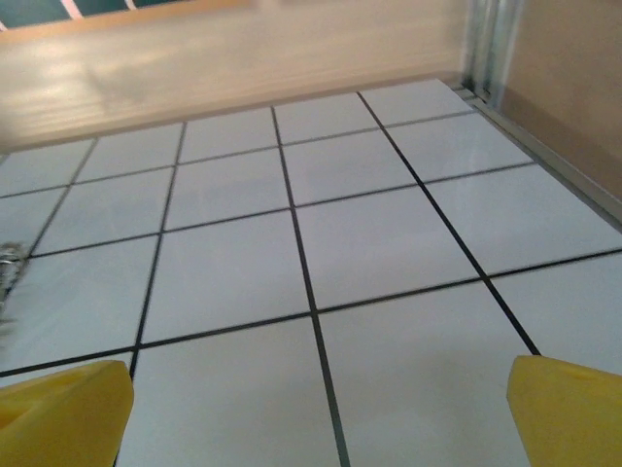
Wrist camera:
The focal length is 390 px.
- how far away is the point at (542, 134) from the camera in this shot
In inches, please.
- It's about 15.5 in away.
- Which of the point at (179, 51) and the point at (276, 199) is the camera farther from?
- The point at (179, 51) is deeper.
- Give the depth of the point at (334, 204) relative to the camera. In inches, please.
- About 11.3 in from the camera.
